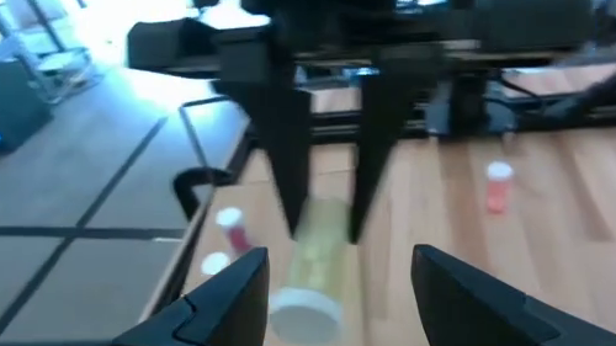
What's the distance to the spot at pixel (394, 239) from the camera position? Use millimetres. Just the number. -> 494
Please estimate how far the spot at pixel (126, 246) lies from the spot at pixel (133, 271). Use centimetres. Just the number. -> 18.3
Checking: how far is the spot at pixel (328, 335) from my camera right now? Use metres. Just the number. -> 0.139
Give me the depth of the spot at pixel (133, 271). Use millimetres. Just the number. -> 1705
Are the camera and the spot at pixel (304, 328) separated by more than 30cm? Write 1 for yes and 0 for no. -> 0
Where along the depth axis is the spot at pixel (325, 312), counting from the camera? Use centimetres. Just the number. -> 13.3
